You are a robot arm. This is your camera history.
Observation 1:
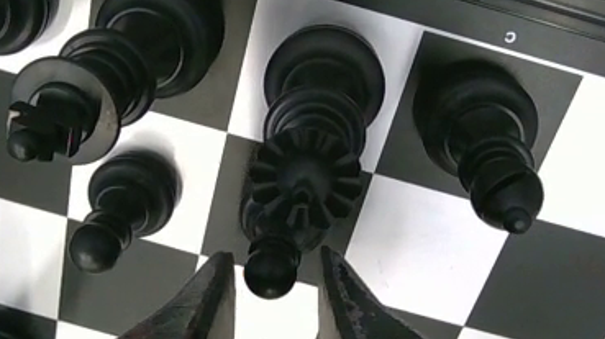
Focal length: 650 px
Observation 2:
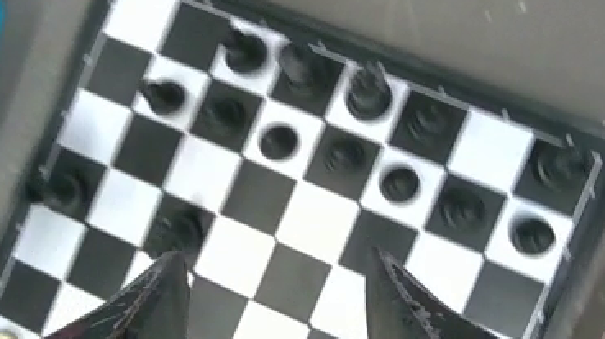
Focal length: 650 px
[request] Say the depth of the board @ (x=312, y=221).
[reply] 35.4 centimetres
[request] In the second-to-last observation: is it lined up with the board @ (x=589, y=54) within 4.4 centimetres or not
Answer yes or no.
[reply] No
